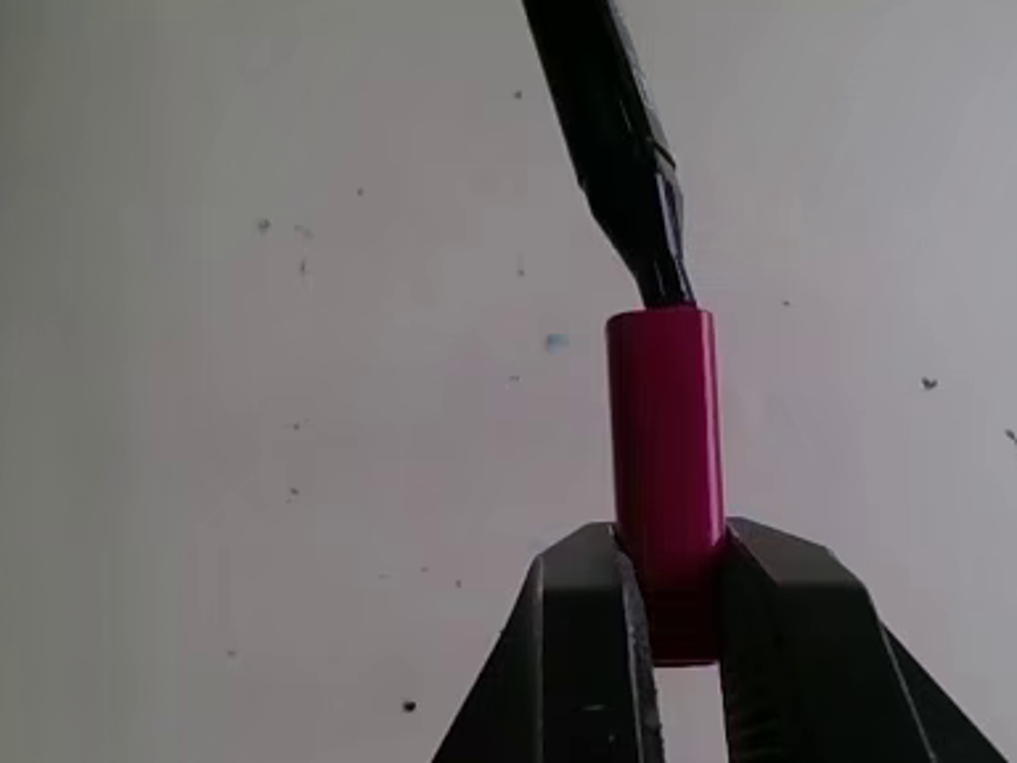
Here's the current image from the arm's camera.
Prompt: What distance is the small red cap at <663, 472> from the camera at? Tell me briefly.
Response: The small red cap at <663, 472> appears at a camera distance of 9.8 cm.

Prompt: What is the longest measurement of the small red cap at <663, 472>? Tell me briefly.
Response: Taking its longest dimension, the small red cap at <663, 472> measures about 3.4 cm.

